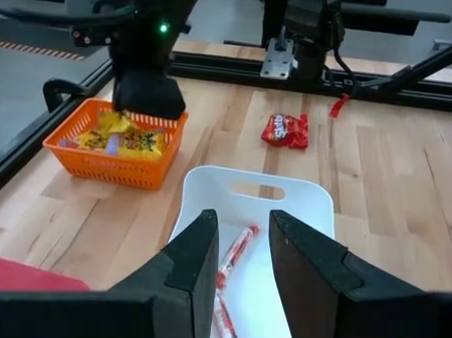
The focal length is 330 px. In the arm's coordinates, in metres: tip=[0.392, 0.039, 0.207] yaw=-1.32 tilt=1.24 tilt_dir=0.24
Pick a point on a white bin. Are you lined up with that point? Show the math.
White bin: pixel (250, 294)
Spot straight below the gripper: below the picture
Gap right in the picture ≈ 0.027 m
Gap up in the picture ≈ 0.087 m
Picture right, in the arm's axes = (cos(yaw), sin(yaw)) = (cos(-1.32), sin(-1.32)) = (0.248, -0.969)
Picture up, in the arm's axes = (-sin(yaw), cos(yaw)) = (0.969, 0.248)
Move = gap right · picture right + gap up · picture up = 0.027 · (0.248, -0.969) + 0.087 · (0.969, 0.248) = (0.091, -0.005) m
Goal = tip + move = (0.392, 0.039) + (0.091, -0.005) = (0.483, 0.034) m
Length of the move = √(0.091² + (-0.005)²) = 0.091 m
Lined up (within 0.02 m)? 0.091 ≥ 0.02, so no
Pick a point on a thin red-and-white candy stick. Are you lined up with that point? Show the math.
Thin red-and-white candy stick: pixel (230, 259)
Spot straight below the gripper: below the picture
Gap right in the picture ≈ 0.010 m
Gap up in the picture ≈ 0.119 m
Picture right, in the arm's axes = (cos(yaw), sin(yaw)) = (cos(-1.32), sin(-1.32)) = (0.248, -0.969)
Picture up, in the arm's axes = (-sin(yaw), cos(yaw)) = (0.969, 0.248)
Move = gap right · picture right + gap up · picture up = 0.010 · (0.248, -0.969) + 0.119 · (0.969, 0.248) = (0.118, 0.020) m
Goal = tip + move = (0.392, 0.039) + (0.118, 0.020) = (0.510, 0.059) m
Length of the move = √(0.118² + 0.020²) = 0.120 m
Lined up (within 0.02 m)? 0.120 ≥ 0.02, so no
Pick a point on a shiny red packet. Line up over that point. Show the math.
Shiny red packet: pixel (286, 128)
Spot straight below the gripper: below the picture
Gap right in the picture ≈ 0.100 m
Gap up in the picture ≈ 0.333 m
Picture right, in the arm's axes = (cos(yaw), sin(yaw)) = (cos(-1.32), sin(-1.32)) = (0.248, -0.969)
Picture up, in the arm's axes = (-sin(yaw), cos(yaw)) = (0.969, 0.248)
Move = gap right · picture right + gap up · picture up = 0.100 · (0.248, -0.969) + 0.333 · (0.969, 0.248) = (0.347, -0.014) m
Goal = tip + move = (0.392, 0.039) + (0.347, -0.014) = (0.739, 0.025) m
Length of the move = √(0.347² + (-0.014)²) = 0.347 m
Lined up before the move (within 0.02 m)? 0.347 ≥ 0.02, so no
